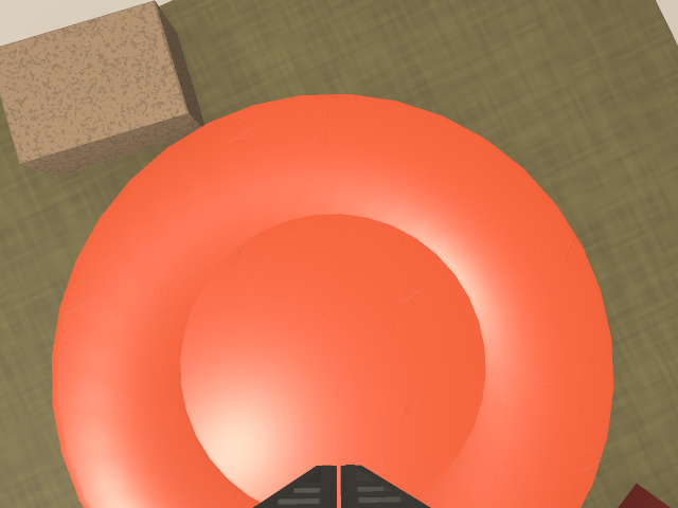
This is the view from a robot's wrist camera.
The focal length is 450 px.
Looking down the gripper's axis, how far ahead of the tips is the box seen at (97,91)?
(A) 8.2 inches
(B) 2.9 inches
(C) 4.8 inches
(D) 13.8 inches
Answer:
B
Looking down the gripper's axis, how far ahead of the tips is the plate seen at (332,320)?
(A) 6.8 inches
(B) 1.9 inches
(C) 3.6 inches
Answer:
C
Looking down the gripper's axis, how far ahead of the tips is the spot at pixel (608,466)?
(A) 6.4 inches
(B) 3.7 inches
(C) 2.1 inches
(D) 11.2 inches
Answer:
B
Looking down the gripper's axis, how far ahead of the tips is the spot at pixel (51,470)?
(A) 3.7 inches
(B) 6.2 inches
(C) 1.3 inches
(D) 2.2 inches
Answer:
A
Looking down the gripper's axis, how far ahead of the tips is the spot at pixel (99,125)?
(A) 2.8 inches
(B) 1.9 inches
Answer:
A
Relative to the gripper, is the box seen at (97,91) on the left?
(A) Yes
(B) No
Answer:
A
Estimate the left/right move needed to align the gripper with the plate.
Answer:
left: 0.1 inches
